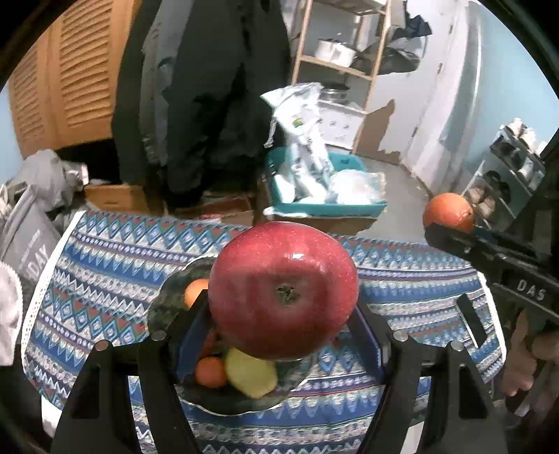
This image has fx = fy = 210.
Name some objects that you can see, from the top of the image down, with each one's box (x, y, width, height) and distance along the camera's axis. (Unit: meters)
- black jacket: [113, 0, 177, 194], 0.368 m
- wooden shelf: [300, 55, 73, 26], 0.560 m
- white plastic bag: [261, 82, 73, 121], 0.465 m
- teal plastic bin: [267, 147, 119, 71], 0.637 m
- white plastic bag: [331, 169, 54, 36], 0.609 m
- dark plate: [147, 257, 170, 159], 0.205 m
- yellow fruit: [225, 348, 52, 51], 0.214 m

